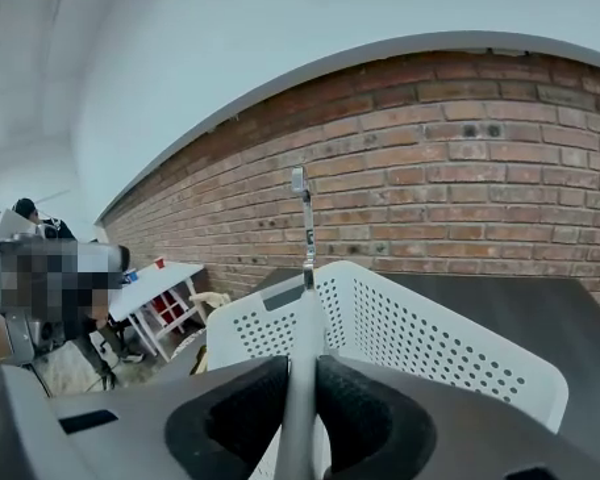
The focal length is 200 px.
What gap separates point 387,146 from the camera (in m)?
0.546

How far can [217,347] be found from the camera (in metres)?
0.249

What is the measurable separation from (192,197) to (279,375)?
3.886 ft

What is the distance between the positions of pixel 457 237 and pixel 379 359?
46.6cm

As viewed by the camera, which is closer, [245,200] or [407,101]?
[407,101]

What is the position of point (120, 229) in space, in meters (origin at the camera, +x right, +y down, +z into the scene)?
(-2.281, -0.179, 2.044)

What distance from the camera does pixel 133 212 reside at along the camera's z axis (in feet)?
5.278

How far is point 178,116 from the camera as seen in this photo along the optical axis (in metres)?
0.717

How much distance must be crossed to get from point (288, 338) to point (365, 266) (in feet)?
1.538

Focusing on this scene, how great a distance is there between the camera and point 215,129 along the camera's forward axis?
2.686ft

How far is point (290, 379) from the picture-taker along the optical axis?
0.313 feet

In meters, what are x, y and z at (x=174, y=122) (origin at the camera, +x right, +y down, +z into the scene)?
(-0.552, -0.527, 0.740)

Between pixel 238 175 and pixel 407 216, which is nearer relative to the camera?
pixel 407 216

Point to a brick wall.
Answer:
(517, 175)

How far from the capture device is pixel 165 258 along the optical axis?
1549 millimetres

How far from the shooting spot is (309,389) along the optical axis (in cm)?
9.1

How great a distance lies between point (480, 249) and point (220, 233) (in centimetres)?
114.2

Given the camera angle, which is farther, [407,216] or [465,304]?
[407,216]
